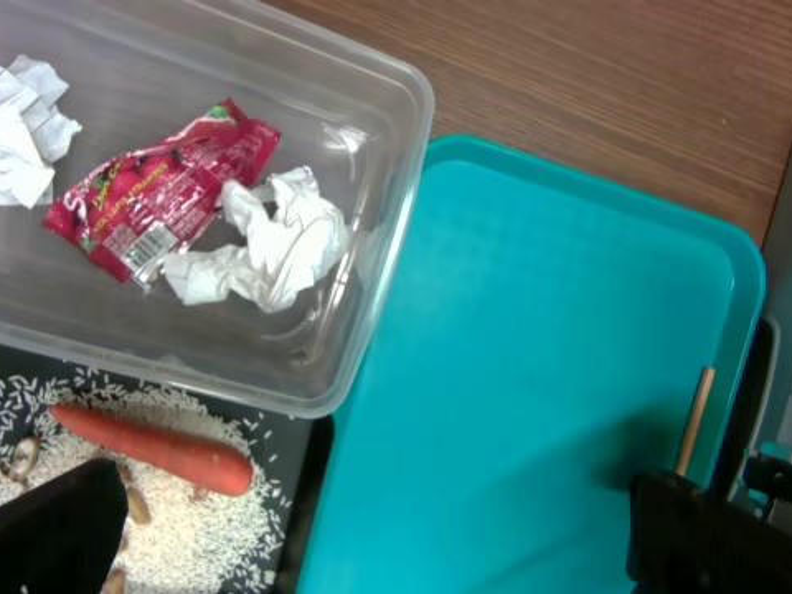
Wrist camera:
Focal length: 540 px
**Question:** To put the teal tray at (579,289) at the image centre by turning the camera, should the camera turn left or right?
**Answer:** right

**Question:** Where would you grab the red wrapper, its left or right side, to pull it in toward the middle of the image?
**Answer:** right

